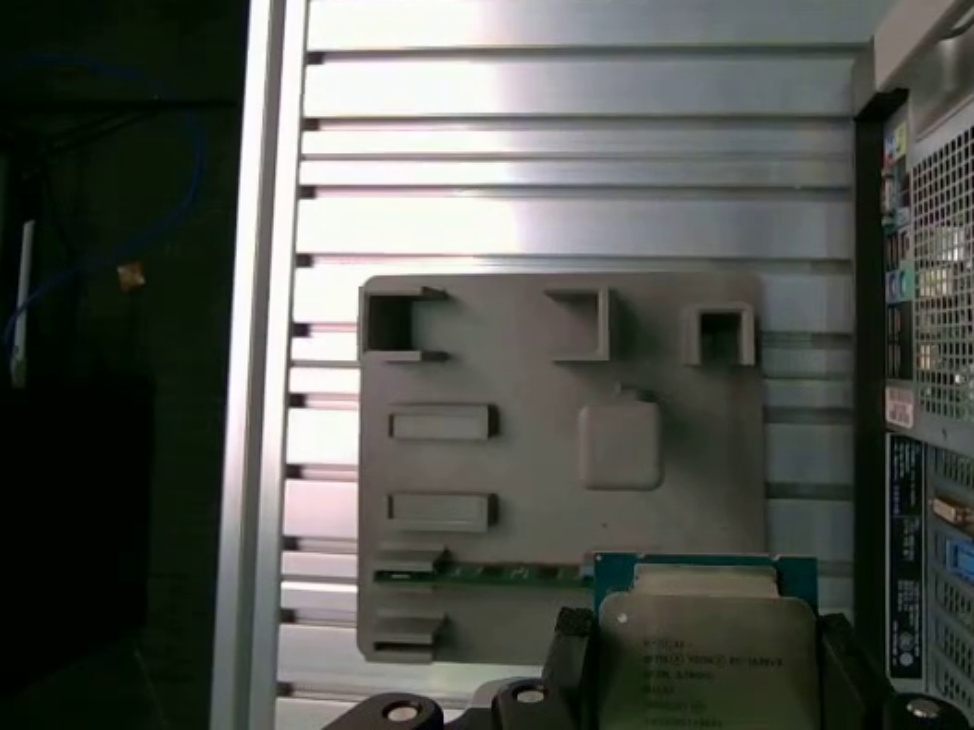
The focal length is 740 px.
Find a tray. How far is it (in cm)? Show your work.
Pixel: (557, 398)
Endpoints: (359, 470), (766, 465)
Apparent size = √((766 − 359)² + (470 − 465)²) = 407 px
True size ≈ 21.6 cm
Distance from the camera = focal length × true size / apparent size = 740 × 21.6 / 407 = 39.3 cm
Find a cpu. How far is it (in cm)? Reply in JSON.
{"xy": [703, 655], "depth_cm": 14.0}
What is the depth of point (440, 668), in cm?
39.4
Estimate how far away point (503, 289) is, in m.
0.398
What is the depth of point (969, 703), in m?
0.308
